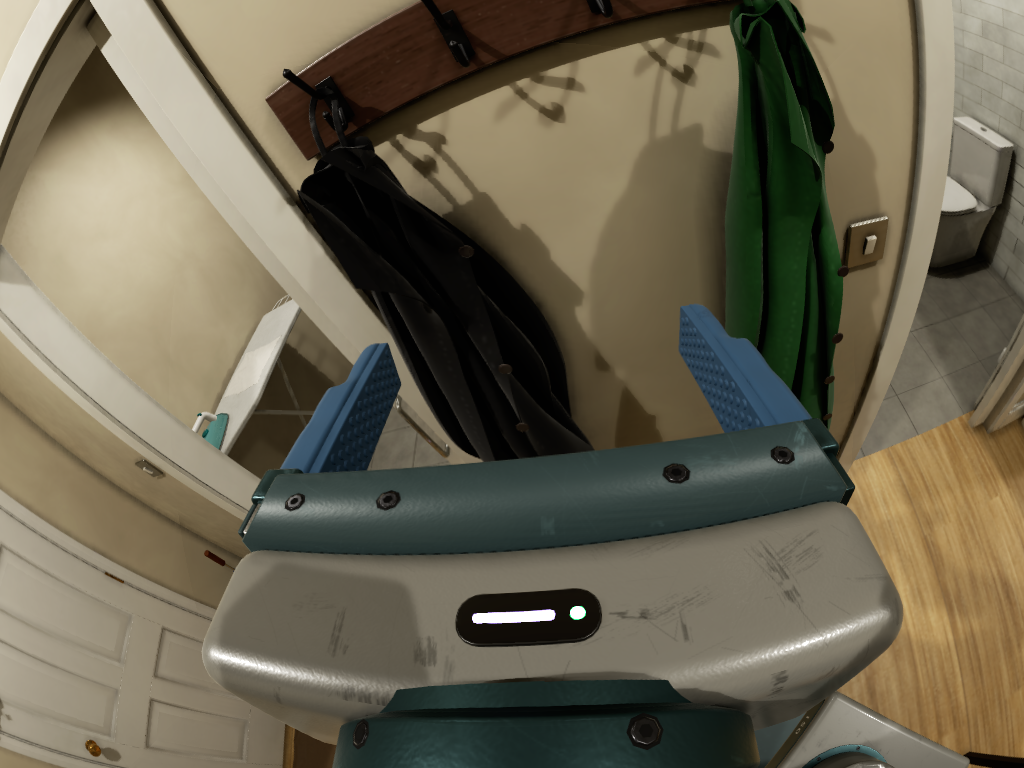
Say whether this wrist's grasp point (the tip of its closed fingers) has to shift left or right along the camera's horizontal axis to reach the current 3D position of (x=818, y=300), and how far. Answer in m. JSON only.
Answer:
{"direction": "right", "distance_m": 0.388}

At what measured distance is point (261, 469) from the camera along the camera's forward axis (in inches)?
80.15

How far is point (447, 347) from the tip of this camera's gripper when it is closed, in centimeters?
38.3

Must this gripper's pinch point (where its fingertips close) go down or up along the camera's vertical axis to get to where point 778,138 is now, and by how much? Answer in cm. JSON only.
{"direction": "up", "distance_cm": 23.1}

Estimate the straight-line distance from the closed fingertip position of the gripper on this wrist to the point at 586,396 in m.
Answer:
0.663

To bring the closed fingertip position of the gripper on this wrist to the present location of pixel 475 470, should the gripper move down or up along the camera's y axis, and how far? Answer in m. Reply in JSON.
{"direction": "down", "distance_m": 0.030}

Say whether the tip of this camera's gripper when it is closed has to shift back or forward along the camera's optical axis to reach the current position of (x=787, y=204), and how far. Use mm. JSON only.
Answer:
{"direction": "forward", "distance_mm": 216}

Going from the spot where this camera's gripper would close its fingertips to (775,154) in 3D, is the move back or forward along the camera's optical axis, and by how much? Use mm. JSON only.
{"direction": "forward", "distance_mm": 183}

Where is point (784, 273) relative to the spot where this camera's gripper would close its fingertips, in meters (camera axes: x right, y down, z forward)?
(0.314, -0.116, 0.273)

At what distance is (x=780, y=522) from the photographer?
5.5cm

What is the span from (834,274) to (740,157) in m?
0.192

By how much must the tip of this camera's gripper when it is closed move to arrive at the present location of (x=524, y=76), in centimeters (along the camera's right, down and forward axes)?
(0.5, -32.2, 23.2)

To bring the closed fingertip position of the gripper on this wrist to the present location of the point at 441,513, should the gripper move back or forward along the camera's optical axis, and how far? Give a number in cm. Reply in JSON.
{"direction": "back", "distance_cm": 9.3}

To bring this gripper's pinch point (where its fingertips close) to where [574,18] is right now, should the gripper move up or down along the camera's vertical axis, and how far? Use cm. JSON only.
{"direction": "up", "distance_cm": 35.6}

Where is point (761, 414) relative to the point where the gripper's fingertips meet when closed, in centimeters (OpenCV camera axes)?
(5.3, 2.2, -6.8)

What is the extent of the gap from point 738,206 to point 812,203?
87 millimetres

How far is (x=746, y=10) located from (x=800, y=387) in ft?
1.668

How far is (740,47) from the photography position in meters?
0.288

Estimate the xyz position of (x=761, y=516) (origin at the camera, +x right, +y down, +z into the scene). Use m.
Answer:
(0.040, 0.021, 0.060)

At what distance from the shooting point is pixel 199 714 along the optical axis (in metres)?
1.145
